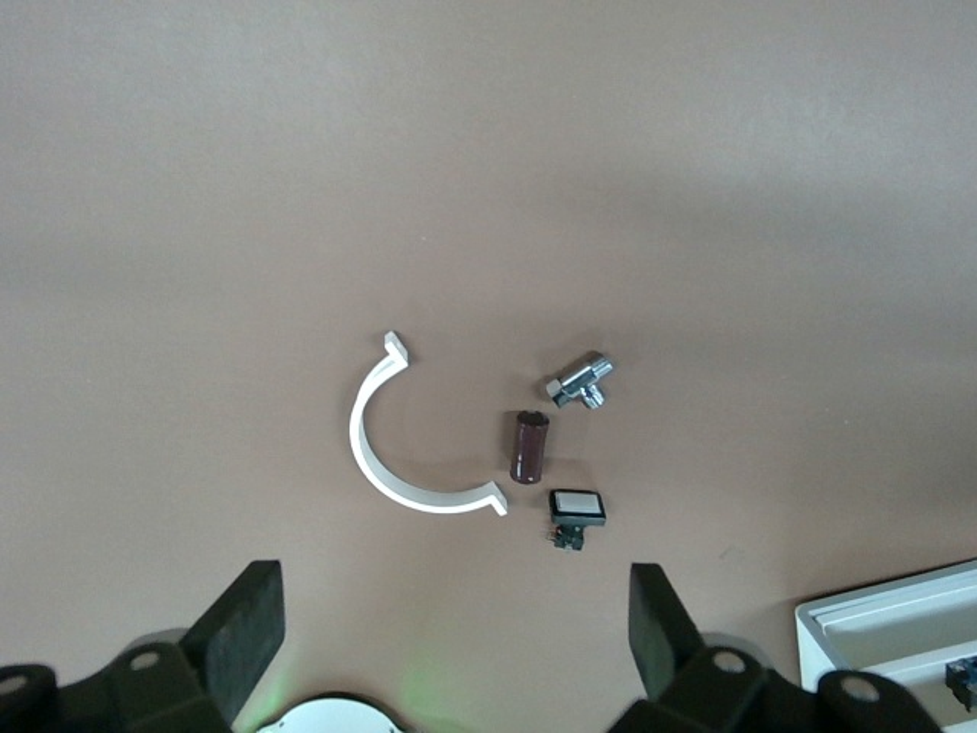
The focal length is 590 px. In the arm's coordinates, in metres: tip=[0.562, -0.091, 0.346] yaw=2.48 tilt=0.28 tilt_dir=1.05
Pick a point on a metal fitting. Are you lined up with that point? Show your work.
Metal fitting: at (574, 385)
Going straight down, the gripper lands at: (462, 296)
Offset right in the picture ≈ 0.094 m
Offset up in the picture ≈ -0.077 m
Picture right, in the arm's axes = (cos(yaw), sin(yaw)) = (cos(2.48), sin(2.48)) = (-0.789, 0.614)
Picture up, in the arm's axes = (-sin(yaw), cos(yaw)) = (-0.614, -0.789)
Move = offset right * picture right + offset up * picture up = 0.094 * (-0.789, 0.614) + (-0.077) * (-0.614, -0.789) = (-0.027, 0.118) m
New position = tip + move = (0.562, -0.091) + (-0.027, 0.118) = (0.535, 0.027) m
Length of the move = sqrt((-0.027)^2 + 0.118^2) = 0.121 m
Lined up (within 0.02 m)? 0.121 >= 0.02, so no
